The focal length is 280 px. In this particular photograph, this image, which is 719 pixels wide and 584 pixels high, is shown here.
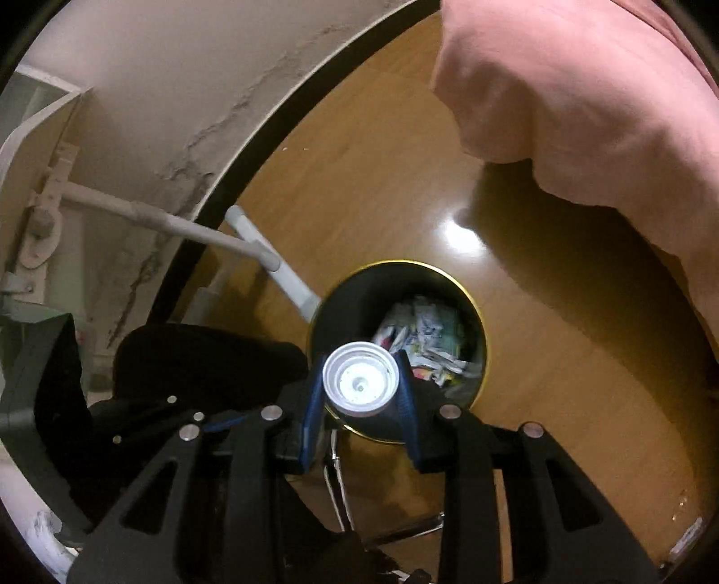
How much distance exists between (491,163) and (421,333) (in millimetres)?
358

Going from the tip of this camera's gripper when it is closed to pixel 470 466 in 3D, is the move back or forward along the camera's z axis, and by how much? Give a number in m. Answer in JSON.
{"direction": "back", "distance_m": 0.073}

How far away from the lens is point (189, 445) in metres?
0.06

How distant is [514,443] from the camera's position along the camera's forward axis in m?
0.07

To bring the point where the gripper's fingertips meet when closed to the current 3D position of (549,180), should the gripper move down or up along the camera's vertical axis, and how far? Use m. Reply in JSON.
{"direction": "up", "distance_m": 0.172}

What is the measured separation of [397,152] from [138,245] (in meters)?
0.70

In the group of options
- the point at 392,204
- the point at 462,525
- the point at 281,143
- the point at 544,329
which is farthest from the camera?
the point at 281,143

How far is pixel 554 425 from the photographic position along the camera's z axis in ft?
1.22

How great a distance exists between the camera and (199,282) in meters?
0.70

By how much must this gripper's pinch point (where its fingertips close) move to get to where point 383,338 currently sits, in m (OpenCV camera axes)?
(0.033, 0.034, 0.339)

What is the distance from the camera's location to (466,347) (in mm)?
432

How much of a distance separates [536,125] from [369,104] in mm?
516

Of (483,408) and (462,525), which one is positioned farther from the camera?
(483,408)

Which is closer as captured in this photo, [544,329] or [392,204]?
[544,329]

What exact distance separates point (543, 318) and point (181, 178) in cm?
91.2

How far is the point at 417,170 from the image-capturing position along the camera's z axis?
20.41 inches

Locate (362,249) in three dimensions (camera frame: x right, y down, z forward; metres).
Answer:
(-0.001, -0.092, 0.542)

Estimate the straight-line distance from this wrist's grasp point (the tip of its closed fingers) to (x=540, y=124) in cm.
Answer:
28.1

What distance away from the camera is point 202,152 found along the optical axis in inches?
23.59

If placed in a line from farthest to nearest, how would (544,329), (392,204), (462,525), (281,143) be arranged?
(281,143)
(392,204)
(544,329)
(462,525)

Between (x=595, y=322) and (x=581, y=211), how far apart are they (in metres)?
0.21

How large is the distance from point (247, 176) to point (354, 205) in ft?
1.27

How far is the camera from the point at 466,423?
0.07 metres

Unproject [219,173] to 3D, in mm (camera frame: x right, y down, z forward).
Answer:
(-419, -359, 677)

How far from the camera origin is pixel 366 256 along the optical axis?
53.8 centimetres

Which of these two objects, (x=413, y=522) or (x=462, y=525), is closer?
(x=462, y=525)

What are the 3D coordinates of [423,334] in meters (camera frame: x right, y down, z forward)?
(0.099, 0.063, 0.446)
